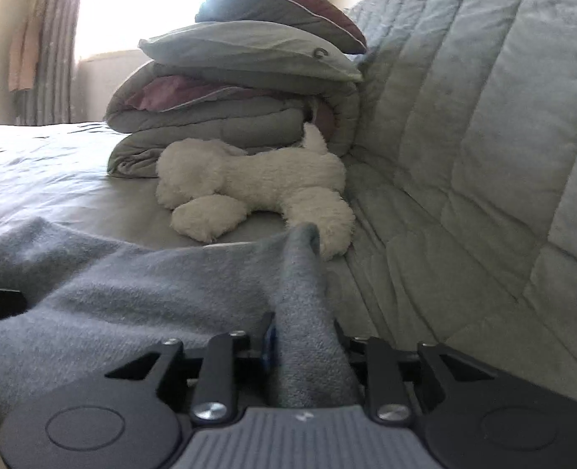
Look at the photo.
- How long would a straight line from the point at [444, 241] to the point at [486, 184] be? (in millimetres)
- roughly 71 mm
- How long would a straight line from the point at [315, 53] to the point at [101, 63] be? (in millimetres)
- roughly 2456 mm
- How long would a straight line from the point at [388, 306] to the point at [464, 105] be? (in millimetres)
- roughly 248 mm
